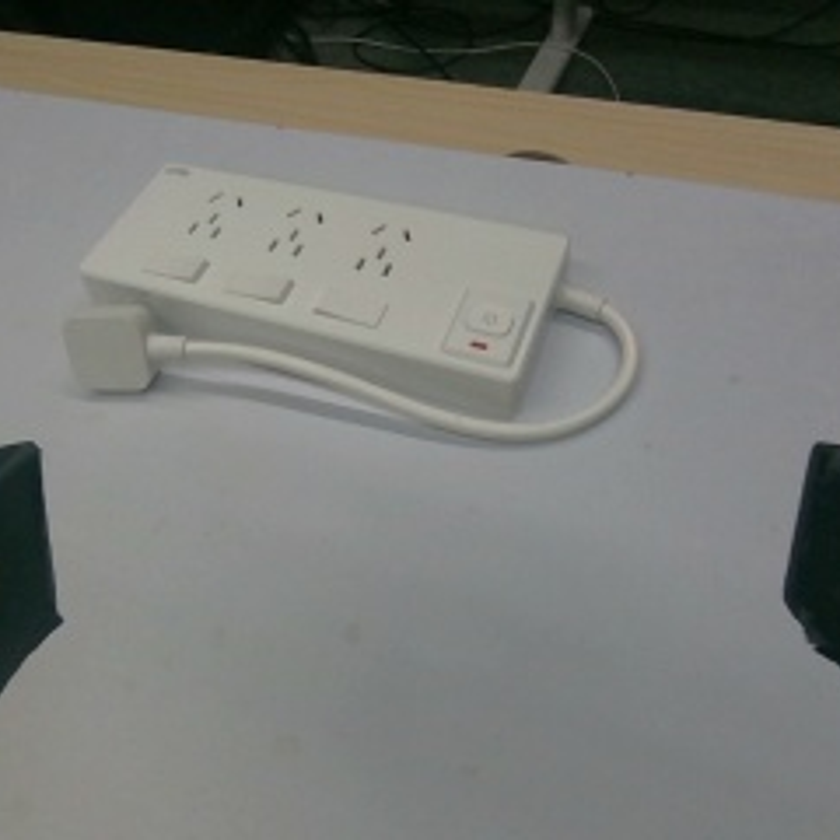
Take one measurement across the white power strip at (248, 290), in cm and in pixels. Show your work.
Actual size ≈ 21.0 cm
Edges: (81, 270), (540, 325)
Apparent size = √((540 - 81)² + (325 - 270)²) = 462 px
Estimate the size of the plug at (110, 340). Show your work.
Actual size ≈ 3.8 cm
Edges: (110, 306), (110, 390)
Apparent size = 390 - 306 = 84 px
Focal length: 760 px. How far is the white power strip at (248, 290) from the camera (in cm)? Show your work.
Depth = focal length × actual size / apparent size = 760 × 21.0 / 462 = 34.5 cm
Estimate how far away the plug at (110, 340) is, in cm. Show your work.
Depth = focal length × actual size / apparent size = 760 × 3.8 / 84 = 34.4 cm
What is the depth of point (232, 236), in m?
0.36
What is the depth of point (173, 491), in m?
0.31
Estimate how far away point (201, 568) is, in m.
0.28
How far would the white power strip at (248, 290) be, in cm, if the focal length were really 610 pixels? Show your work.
Depth = focal length × actual size / apparent size = 610 × 21.0 / 462 = 27.7 cm
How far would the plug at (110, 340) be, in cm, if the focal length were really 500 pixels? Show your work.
Depth = focal length × actual size / apparent size = 500 × 3.8 / 84 = 22.6 cm
